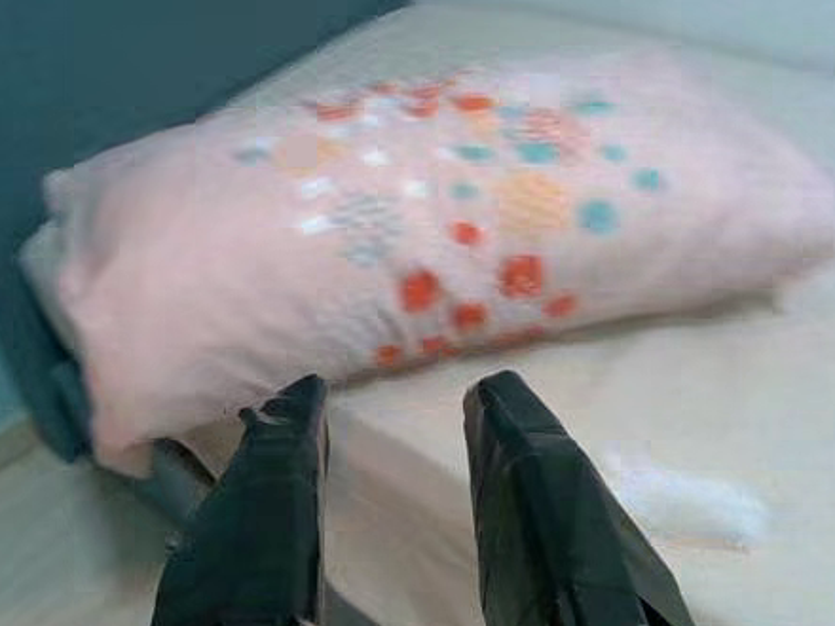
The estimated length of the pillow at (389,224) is 57.4 centimetres.
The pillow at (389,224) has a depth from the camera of 54.9 centimetres.
